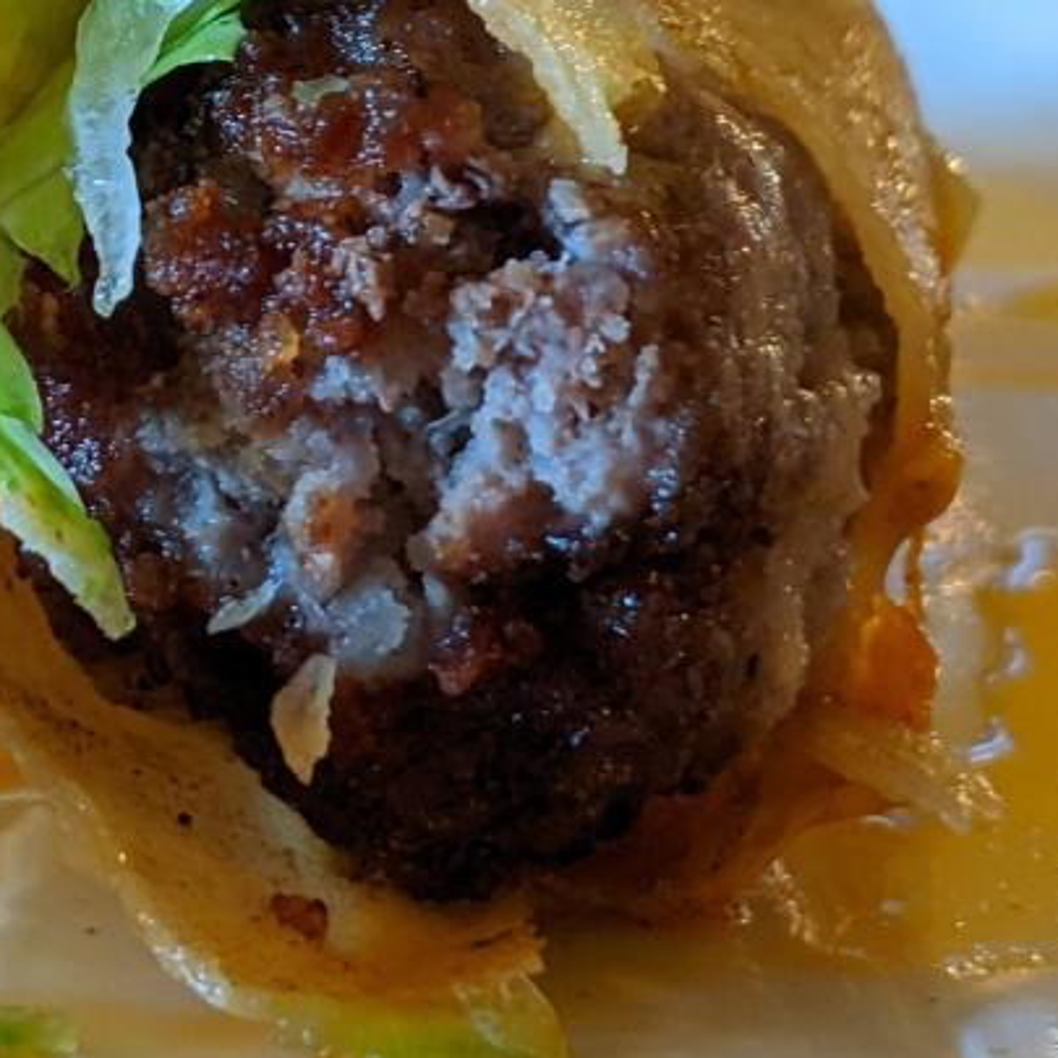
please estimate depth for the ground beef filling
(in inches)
Roughly 8.6 inches.
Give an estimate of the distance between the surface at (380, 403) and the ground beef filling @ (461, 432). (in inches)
The distance is about 0.2 inches.
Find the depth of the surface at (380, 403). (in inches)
The camera is 8.6 inches from the surface at (380, 403).
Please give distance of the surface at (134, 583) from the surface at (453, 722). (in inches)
approx 0.8 inches
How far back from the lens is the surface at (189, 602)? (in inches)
8.9 inches.
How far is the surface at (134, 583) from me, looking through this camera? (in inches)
8.9 inches from the camera.
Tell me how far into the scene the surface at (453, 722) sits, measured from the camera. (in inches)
It's roughly 8.7 inches from the lens.
